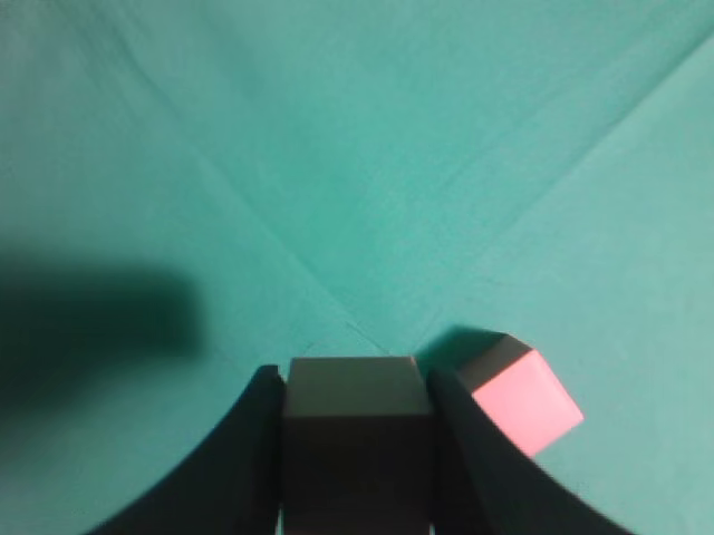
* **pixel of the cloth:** (469,168)
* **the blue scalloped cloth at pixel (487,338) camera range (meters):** Blue scalloped cloth not visible.
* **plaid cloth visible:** No.
